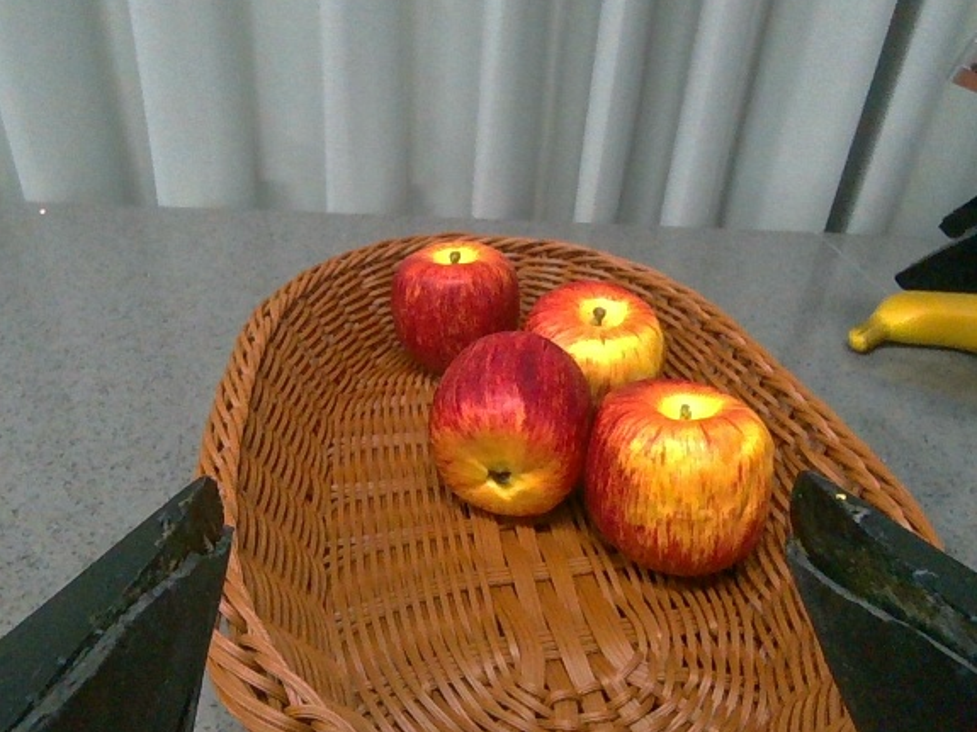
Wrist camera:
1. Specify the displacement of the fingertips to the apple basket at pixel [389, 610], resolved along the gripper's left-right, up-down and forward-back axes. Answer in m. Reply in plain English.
To get to the apple basket at pixel [389, 610]: 0.024 metres left, 0.138 metres down and 0.086 metres forward.
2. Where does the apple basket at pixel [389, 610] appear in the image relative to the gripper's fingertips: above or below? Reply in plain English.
In the image, the apple basket at pixel [389, 610] is below the gripper's fingertips.
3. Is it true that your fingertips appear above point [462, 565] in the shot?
Yes.
